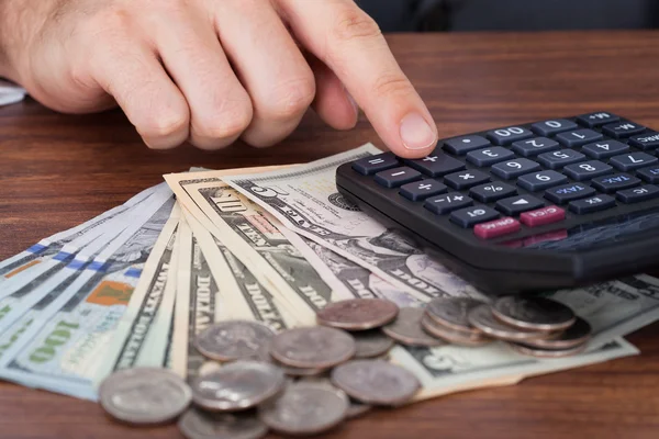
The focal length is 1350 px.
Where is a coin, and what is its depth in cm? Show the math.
Pixel: (144, 395)
Endpoints: (99, 395), (191, 396)
Size in the image = sqrt((191 - 99)^2 + (396 - 395)^2) = 92 px
Physical size ≈ 2.3 cm
Depth = focal length * physical size / size in the image = 1350 * 2.3 / 92 = 33.7 cm
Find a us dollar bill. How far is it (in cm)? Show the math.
Pixel: (348, 226)
Endpoints: (225, 176), (478, 294)
Size in the image = sqrt((478 - 225)^2 + (294 - 176)^2) = 279 px
Physical size ≈ 9.0 cm
Depth = focal length * physical size / size in the image = 1350 * 9.0 / 279 = 43.5 cm
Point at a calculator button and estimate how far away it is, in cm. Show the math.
Pixel: (436, 165)
Endpoints: (405, 164), (464, 165)
Size in the image = sqrt((464 - 405)^2 + (165 - 164)^2) = 59 px
Physical size ≈ 1.9 cm
Depth = focal length * physical size / size in the image = 1350 * 1.9 / 59 = 43.5 cm
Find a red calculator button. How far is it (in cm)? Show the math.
Pixel: (543, 216)
Endpoints: (520, 220), (565, 213)
Size in the image = sqrt((565 - 520)^2 + (220 - 213)^2) = 46 px
Physical size ≈ 1.3 cm
Depth = focal length * physical size / size in the image = 1350 * 1.3 / 46 = 38.2 cm
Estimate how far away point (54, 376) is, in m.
0.350
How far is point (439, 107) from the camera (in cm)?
58.1
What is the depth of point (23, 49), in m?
0.582
